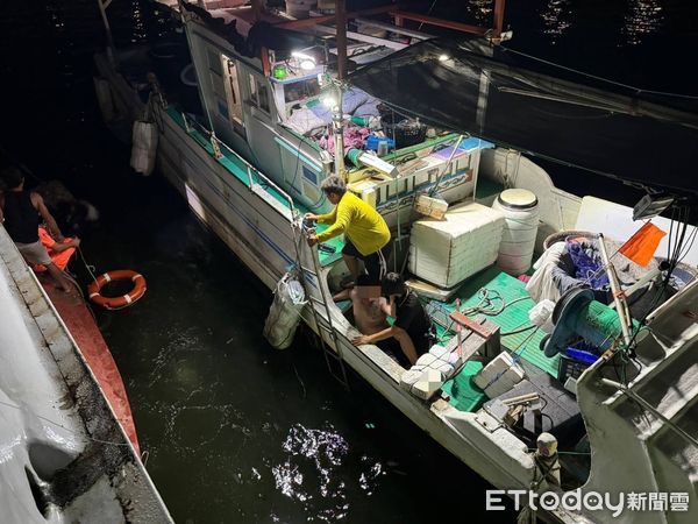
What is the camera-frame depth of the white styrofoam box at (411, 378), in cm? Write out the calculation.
Opposite edges: (417, 368), (402, 386)
Physical size across the view ≈ 26.2 cm
Apparent size = √((417 - 402)² + (386 - 368)²) = 23 px
Focal length ≈ 500 px
Distance = focal length × physical size / apparent size = 500 × 26.2 / 23 = 569.6 cm
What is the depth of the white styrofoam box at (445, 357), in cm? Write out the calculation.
Opposite edges: (430, 347), (460, 362)
Physical size across the view ≈ 38.3 cm
Apparent size = √((460 - 430)² + (362 - 347)²) = 34 px
Distance = focal length × physical size / apparent size = 500 × 38.3 / 34 = 563.2 cm
